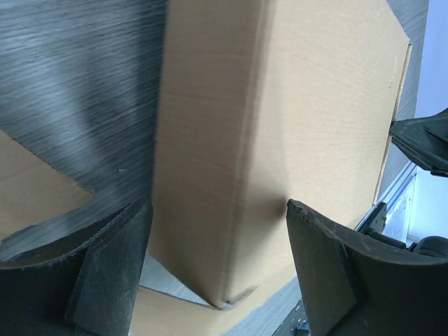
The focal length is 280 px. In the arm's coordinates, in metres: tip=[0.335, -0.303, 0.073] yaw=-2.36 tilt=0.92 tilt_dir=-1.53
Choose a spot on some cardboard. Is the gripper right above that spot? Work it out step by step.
Cardboard: pixel (281, 89)
Spot straight below the gripper: (218, 203)
Gap right in the image ≈ 0.012 m
Gap up in the image ≈ 0.059 m
Image right, in the arm's axes = (cos(yaw), sin(yaw)) = (cos(-2.36), sin(-2.36)) = (-0.710, -0.704)
Image up, in the arm's axes = (-sin(yaw), cos(yaw)) = (0.704, -0.710)
Move = gap right * image right + gap up * image up = 0.012 * (-0.710, -0.704) + 0.059 * (0.704, -0.710) = (0.033, -0.050) m
Target = tip + move = (0.335, -0.303) + (0.033, -0.050) = (0.368, -0.353) m
Length of the move = sqrt(0.033^2 + (-0.050)^2) = 0.060 m
Lined up (within 0.02 m)? 0.060 >= 0.02, so no
